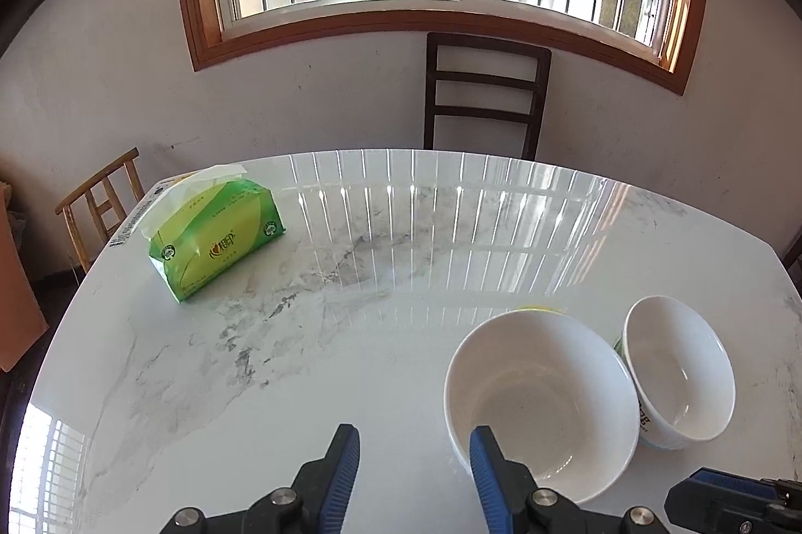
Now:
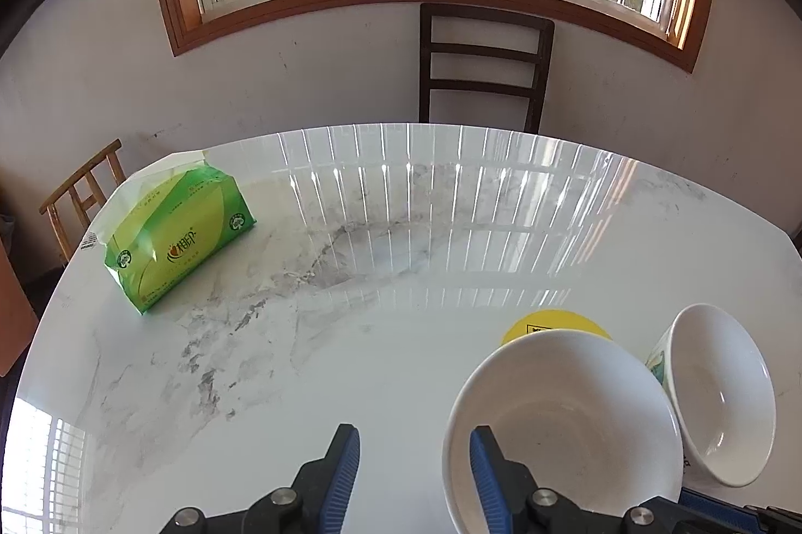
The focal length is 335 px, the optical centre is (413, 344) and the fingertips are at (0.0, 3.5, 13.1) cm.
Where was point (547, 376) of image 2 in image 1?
[527, 349]
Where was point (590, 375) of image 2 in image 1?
[561, 349]
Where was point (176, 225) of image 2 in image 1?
[219, 227]
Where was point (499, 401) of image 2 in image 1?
[486, 371]
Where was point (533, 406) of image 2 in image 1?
[516, 374]
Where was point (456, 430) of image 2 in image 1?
[452, 393]
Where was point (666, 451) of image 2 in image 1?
[628, 414]
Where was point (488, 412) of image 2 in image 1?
[477, 380]
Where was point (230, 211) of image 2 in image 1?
[265, 219]
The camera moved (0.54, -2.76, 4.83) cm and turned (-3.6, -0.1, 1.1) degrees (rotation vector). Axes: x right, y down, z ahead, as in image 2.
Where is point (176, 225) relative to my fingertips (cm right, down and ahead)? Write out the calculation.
Same point in image 1: (219, 227)
Lens distortion: too large to triangulate
Depth ≈ 20.4 cm
Right of the camera ≈ -18.7 cm
Down from the camera ≈ -9.4 cm
Offset = (right, down, depth) - fingertips = (-18.7, -9.4, 20.4) - (0.0, 3.5, 13.1) = (-18.7, -12.9, 7.3) cm
Between the fingers? no
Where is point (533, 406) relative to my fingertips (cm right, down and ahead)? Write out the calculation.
Same point in image 1: (516, 374)
Lens distortion: small
Without the rotation = (516, 374) rotated by (3.6, 0.1, -1.1) degrees = (517, 351)
Shift in y = 351 - 406 = -55 px
Pixels from centre = 351 - 344 = 7 px
Depth = (focal length × move down - pixels from centre × move ahead) / shift = (335 × (-2.76) - 7 × 4.83) / (-55) = (-924.6 - 33.81) / (-55) = -958.41 / (-55) = 17.4 cm
Right of the camera ≈ 6.6 cm
Down from the camera ≈ 3.4 cm
Offset = (right, down, depth) - fingertips = (6.6, 3.4, 17.4) - (0.0, 3.5, 13.1) = (6.6, -0.1, 4.3) cm
Between the fingers? no
